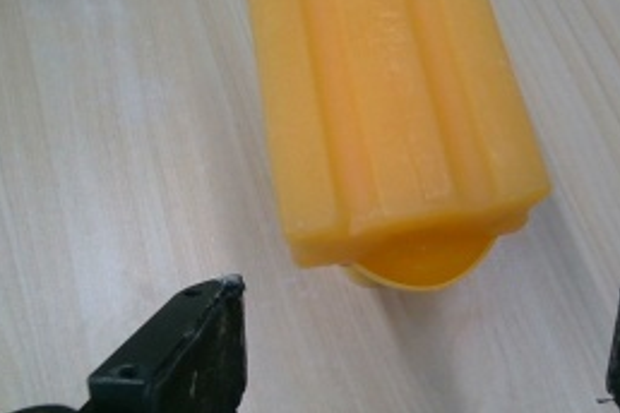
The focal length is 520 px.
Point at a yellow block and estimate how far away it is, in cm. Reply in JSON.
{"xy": [409, 174], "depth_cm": 13.4}
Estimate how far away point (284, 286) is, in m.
0.214
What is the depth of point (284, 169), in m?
0.134
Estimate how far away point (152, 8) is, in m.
0.258
